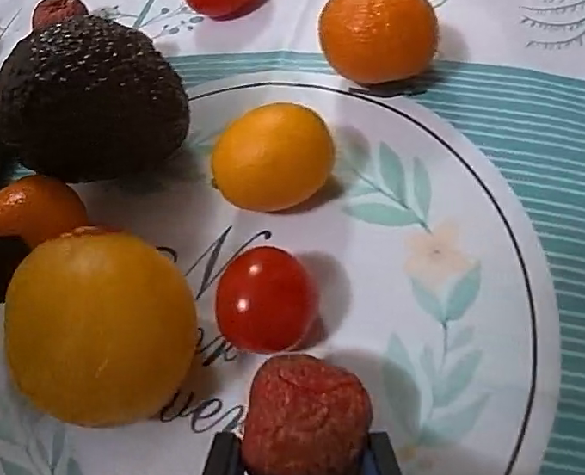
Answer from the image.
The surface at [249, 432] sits 10.9 cm from the camera.
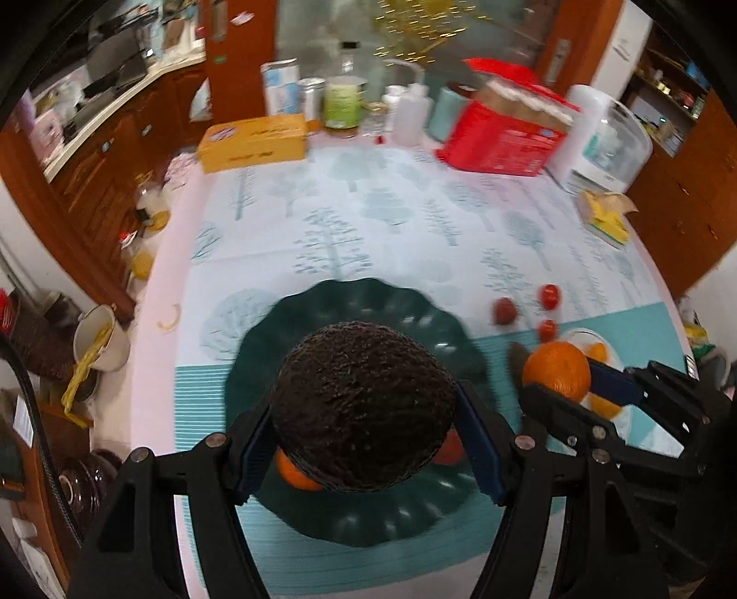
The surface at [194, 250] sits 29.4 cm from the camera.
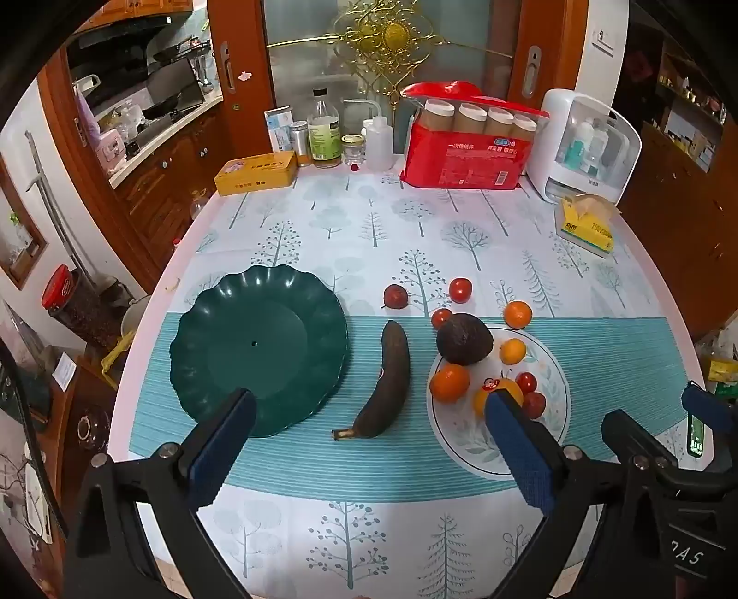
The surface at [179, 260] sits 43.7 cm from the camera.
